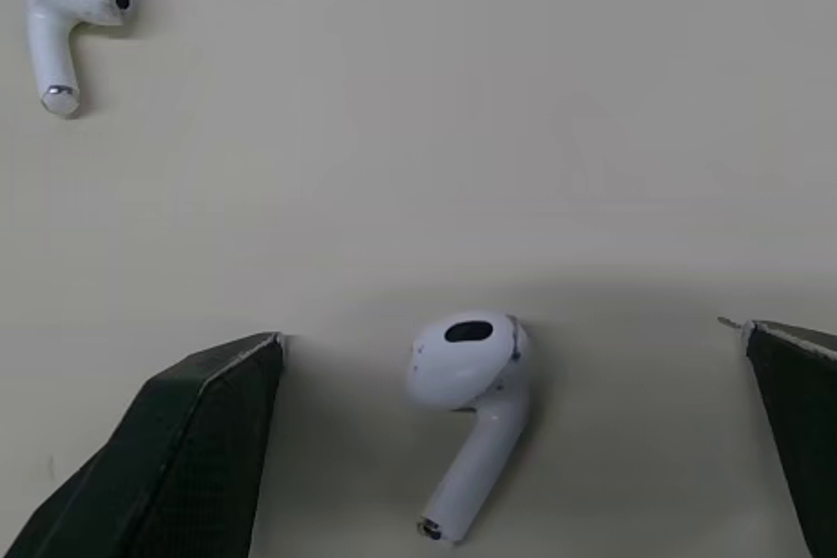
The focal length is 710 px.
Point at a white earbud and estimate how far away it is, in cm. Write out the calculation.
Location: (470, 365)
Opposite edges: (469, 312), (469, 528)
Span in the image = 528 - 312 = 216 px
Real span: about 2.8 cm
Distance from the camera = focal length * real span / span in the image = 710 * 2.8 / 216 = 9.2 cm
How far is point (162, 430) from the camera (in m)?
0.068
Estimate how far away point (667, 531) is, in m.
0.093
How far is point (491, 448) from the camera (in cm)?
9.1
